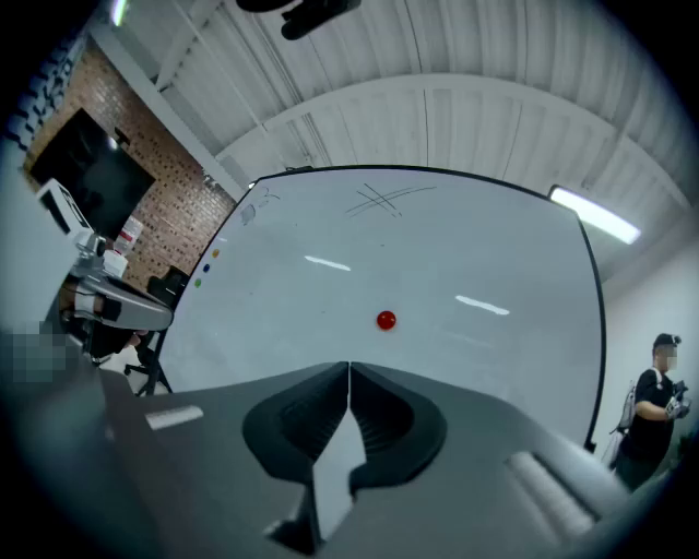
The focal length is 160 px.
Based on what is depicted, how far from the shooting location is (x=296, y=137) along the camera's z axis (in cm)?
139.9

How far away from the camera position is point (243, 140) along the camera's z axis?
1.446 m

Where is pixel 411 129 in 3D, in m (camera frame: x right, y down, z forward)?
(0.520, -1.284, 1.082)

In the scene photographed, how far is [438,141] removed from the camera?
108.0 centimetres

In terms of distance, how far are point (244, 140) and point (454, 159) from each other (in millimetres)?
2342

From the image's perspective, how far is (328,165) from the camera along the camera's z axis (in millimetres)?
1689

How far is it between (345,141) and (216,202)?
2.009 meters

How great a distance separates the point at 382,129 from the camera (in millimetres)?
1163

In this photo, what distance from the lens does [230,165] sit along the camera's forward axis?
179.3 centimetres

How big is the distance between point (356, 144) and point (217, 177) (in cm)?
199.4

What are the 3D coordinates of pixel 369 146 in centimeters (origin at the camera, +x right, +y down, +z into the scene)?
(18.7, -129.0, 135.7)

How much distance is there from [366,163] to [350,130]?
14.88 inches

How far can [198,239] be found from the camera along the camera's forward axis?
6.153 ft

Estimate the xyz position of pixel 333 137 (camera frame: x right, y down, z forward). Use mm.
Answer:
(-169, -1419, 1348)

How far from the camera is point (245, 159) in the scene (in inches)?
67.76

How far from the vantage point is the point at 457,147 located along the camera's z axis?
1.055 m
